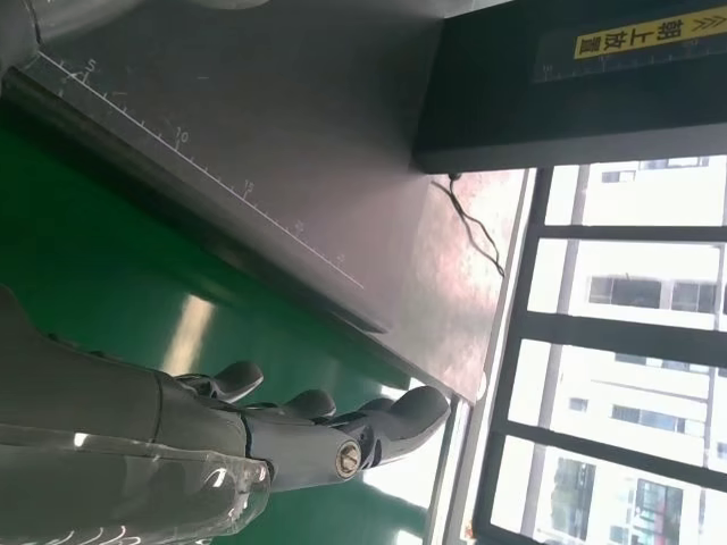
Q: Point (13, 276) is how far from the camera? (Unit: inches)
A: Roughly 9.3 in.
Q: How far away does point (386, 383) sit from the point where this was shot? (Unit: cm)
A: Roughly 55.9 cm.
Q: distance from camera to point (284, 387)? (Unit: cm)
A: Roughly 42.0 cm.
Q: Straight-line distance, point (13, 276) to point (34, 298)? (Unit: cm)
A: Roughly 1.6 cm.
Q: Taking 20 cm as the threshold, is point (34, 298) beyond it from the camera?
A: Yes.
